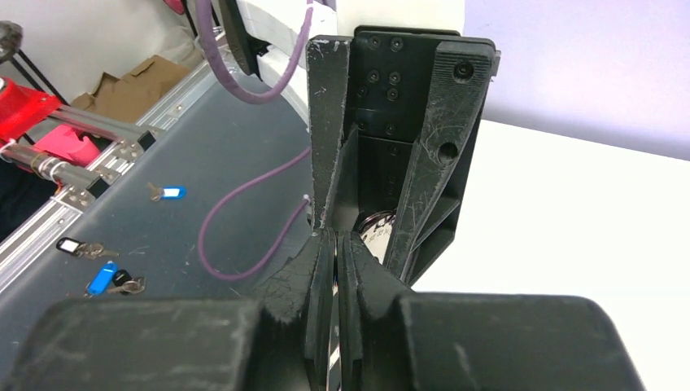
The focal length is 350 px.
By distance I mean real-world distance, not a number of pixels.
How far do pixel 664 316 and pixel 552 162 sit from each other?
24.7 centimetres

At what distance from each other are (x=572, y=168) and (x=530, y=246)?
0.167 metres

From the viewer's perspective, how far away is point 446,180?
0.150 meters

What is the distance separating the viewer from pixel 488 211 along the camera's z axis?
51.0 centimetres

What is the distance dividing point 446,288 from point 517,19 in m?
0.388

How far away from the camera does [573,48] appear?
0.494 meters

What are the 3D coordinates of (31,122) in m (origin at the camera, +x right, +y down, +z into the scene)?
(-0.658, -0.153, 0.738)

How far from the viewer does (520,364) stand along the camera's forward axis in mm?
30

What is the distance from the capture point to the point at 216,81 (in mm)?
780

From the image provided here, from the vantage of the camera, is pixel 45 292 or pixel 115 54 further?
pixel 115 54

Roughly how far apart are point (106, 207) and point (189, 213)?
157 mm

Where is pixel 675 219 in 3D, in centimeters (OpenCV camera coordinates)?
(45.0, 3.3, 47.2)

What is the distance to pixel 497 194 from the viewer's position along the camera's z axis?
1.728ft

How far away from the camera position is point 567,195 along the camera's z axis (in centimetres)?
51.2

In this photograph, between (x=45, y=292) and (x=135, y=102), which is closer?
(x=45, y=292)

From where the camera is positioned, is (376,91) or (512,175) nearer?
(376,91)

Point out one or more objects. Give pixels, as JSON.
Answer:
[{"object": "purple cable", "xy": [267, 257]}]

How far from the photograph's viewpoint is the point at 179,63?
7.254 ft
